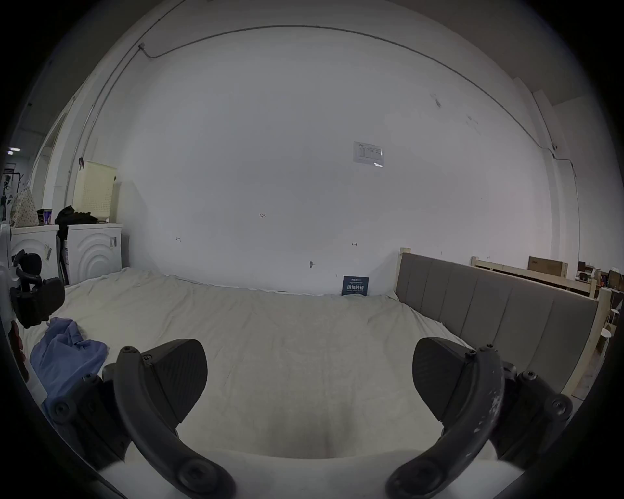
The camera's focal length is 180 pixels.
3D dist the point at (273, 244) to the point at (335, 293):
52 cm
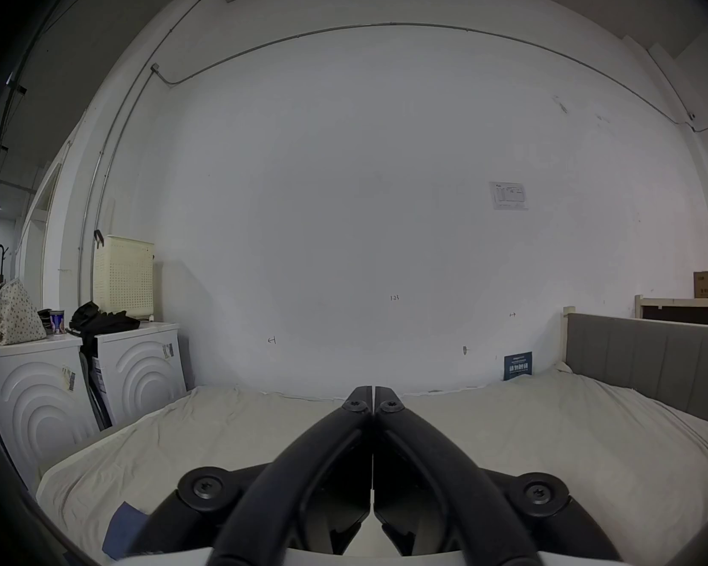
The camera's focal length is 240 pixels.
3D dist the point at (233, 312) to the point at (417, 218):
110 cm
